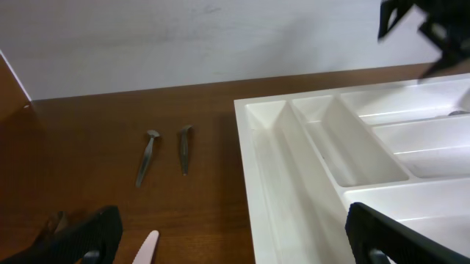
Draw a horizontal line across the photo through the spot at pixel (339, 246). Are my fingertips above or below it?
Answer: above
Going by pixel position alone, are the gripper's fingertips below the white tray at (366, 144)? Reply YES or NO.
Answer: YES
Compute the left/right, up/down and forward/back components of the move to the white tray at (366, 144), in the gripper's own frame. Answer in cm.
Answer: 17.6 right, 8.3 down, 21.2 forward
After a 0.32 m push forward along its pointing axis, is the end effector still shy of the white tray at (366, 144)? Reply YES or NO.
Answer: NO
